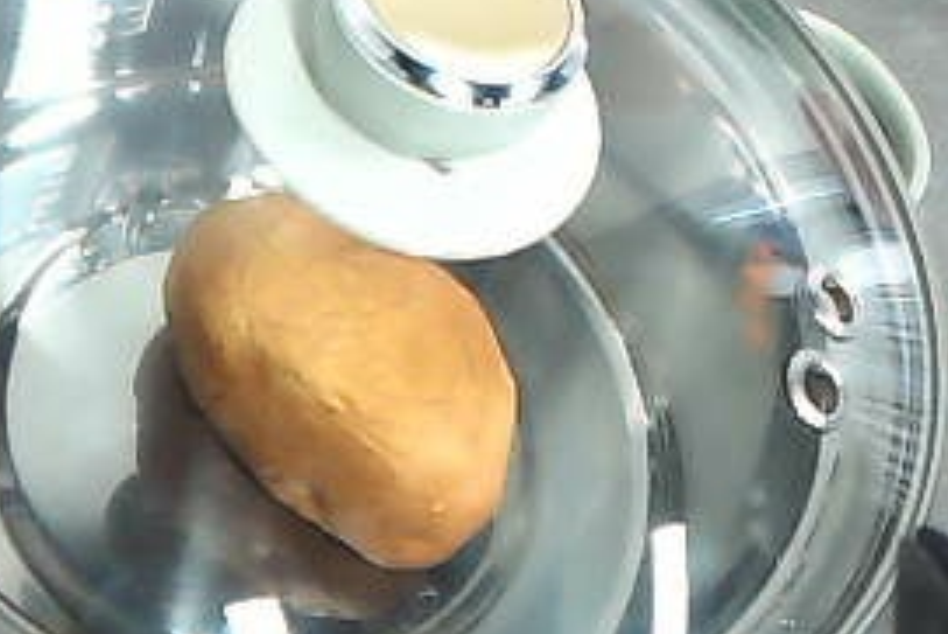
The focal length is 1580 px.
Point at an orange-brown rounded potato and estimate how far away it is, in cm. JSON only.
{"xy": [344, 366], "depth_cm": 33.4}
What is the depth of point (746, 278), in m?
0.373
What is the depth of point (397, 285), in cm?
34.6
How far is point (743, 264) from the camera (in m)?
0.376
